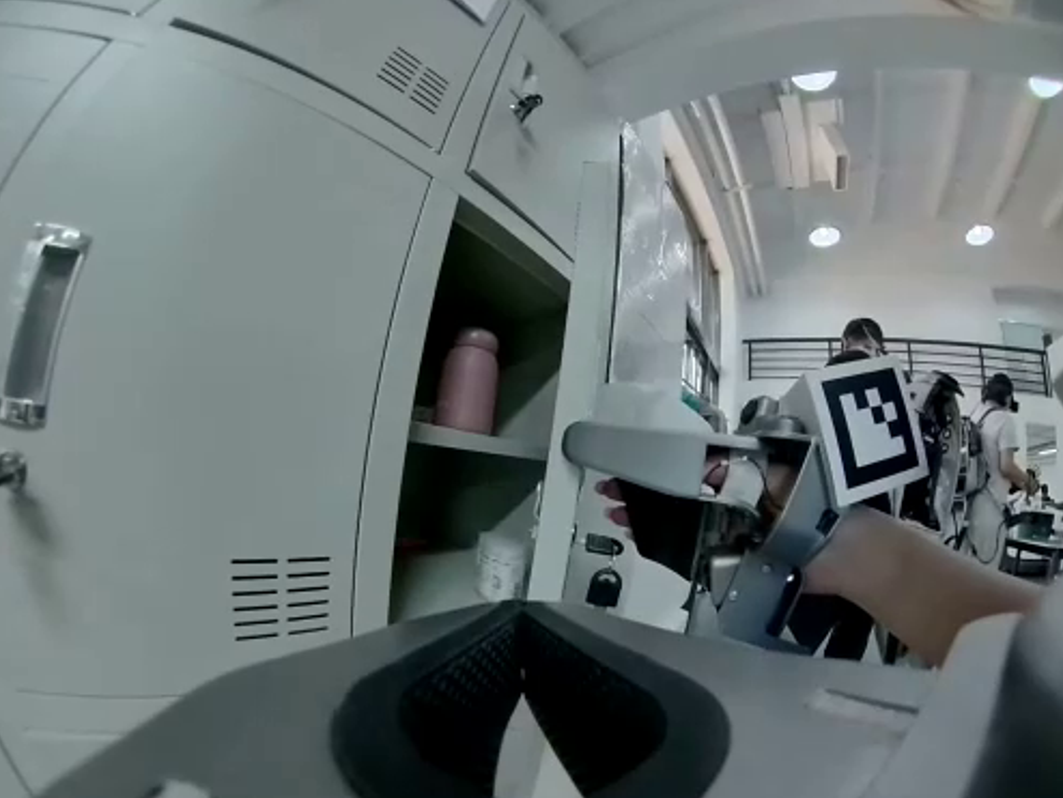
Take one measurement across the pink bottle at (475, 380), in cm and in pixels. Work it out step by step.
True size ~ 6.8 cm
Edge pixels: (442, 377), (496, 383)
Size in pixels = sqrt((496 - 442)**2 + (383 - 377)**2) = 54 px
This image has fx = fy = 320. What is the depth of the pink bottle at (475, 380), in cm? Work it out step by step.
Distance from the camera = focal length * true size / size in pixels = 320 * 6.8 / 54 = 40.3 cm
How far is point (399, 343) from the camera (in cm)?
23.3
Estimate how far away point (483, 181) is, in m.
0.270
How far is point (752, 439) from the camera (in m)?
0.140
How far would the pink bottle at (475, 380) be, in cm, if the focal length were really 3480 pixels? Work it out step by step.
Distance from the camera = focal length * true size / size in pixels = 3480 * 6.8 / 54 = 438.2 cm
